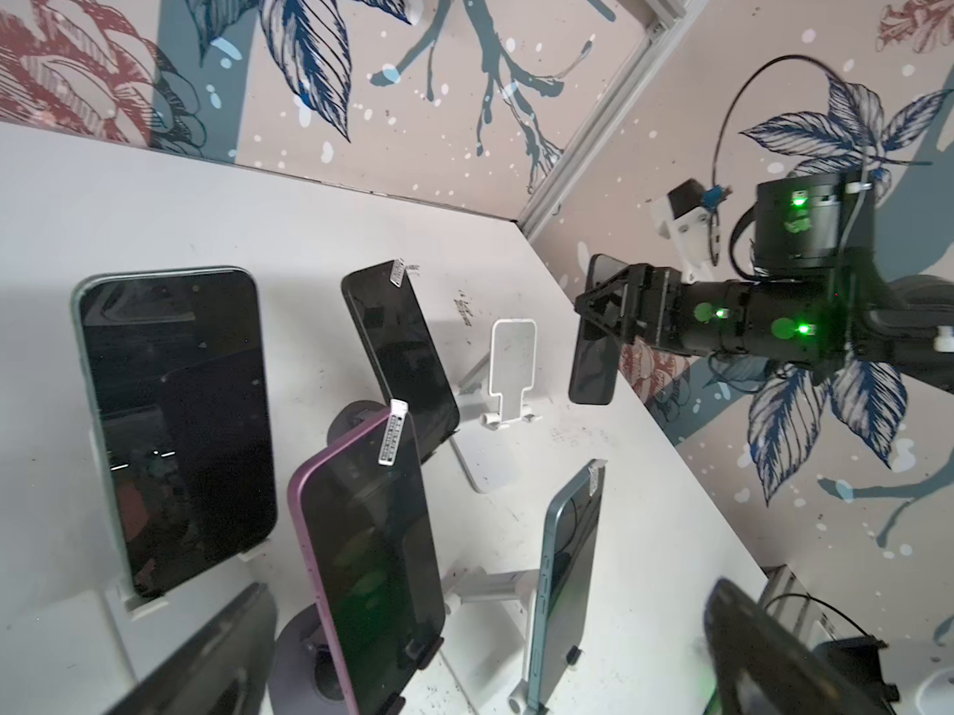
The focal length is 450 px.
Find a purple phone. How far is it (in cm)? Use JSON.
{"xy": [356, 502], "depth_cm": 20.4}
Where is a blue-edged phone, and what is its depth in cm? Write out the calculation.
Pixel: (558, 620)
Endpoints: (546, 702), (579, 471)
Apparent size = √((579 - 546)² + (702 - 471)²) = 233 px
Real size ≈ 15.2 cm
Distance = focal length · real size / apparent size = 450 · 15.2 / 233 = 29.4 cm
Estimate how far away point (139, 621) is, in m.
0.245
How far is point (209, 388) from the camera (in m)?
0.214
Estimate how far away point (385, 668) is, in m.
0.230
